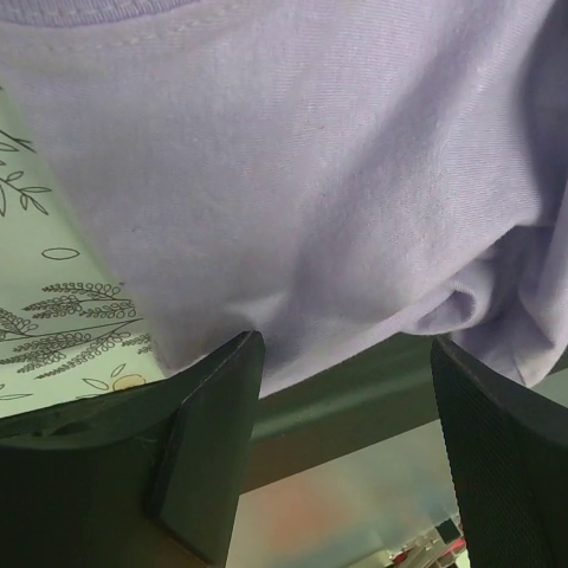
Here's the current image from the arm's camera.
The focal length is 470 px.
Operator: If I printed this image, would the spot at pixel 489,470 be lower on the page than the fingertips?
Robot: yes
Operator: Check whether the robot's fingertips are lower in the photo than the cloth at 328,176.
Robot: yes
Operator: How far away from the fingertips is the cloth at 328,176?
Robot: roughly 5.3 cm
